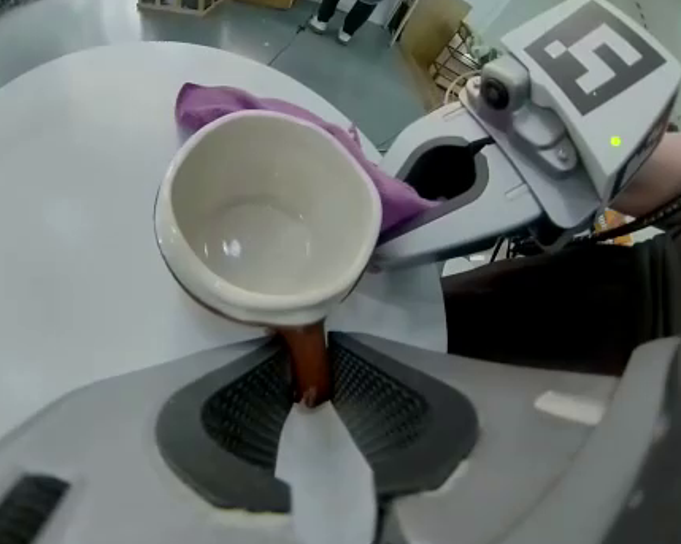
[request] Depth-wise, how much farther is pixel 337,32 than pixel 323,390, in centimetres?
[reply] by 136.6 cm
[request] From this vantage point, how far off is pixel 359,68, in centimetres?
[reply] The camera is 146.0 cm from pixel 359,68.
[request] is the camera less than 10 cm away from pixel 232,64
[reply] no
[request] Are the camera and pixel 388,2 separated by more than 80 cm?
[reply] yes
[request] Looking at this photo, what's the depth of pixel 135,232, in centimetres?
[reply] Looks like 11.9 cm.
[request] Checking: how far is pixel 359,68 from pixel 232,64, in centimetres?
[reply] Best guess: 188.1 cm.
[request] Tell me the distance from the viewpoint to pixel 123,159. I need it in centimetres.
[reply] I'd say 11.9 cm.
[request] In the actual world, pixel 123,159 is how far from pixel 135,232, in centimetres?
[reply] Estimated: 6.2 cm.
